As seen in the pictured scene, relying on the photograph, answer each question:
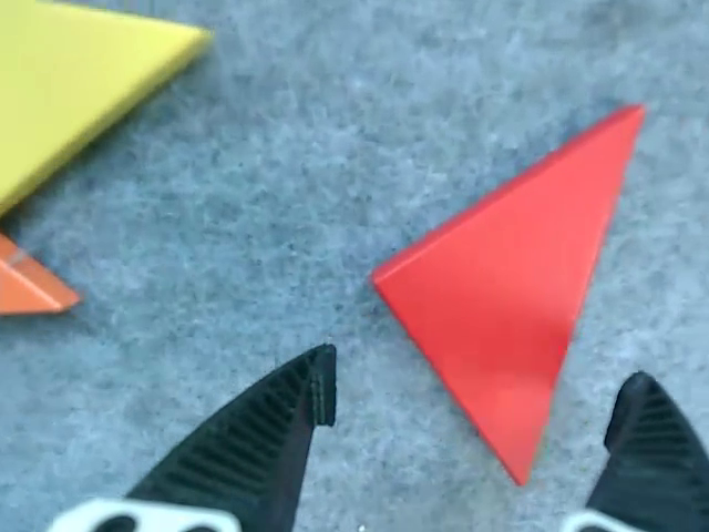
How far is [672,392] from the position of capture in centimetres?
12.7

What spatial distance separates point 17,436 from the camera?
0.129 metres

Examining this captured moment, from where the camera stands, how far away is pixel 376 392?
0.126m

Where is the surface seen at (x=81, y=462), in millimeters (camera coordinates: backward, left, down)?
(-131, 75, 51)

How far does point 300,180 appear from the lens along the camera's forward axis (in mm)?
111

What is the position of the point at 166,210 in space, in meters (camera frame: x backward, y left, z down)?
(-0.112, 0.045, -0.013)

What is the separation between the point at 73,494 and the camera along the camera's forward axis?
13.4 cm

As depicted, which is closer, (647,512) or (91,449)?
(647,512)

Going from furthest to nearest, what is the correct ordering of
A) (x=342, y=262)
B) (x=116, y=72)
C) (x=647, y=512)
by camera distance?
(x=342, y=262)
(x=116, y=72)
(x=647, y=512)

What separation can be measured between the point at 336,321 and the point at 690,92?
0.093 m

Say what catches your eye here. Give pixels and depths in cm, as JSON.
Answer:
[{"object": "yellow triangle", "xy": [78, 78], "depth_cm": 9.6}, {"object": "red triangle", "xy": [510, 299], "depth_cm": 11.0}, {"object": "orange parallelogram", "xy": [28, 283], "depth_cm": 10.6}]

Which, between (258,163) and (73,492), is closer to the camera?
(258,163)

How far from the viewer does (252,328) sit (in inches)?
4.76

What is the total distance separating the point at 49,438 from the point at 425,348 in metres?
0.100

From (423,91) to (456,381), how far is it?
6.5cm

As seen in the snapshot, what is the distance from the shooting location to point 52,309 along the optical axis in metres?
0.107

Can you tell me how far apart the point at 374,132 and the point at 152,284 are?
6.2cm

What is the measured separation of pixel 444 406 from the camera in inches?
5.01
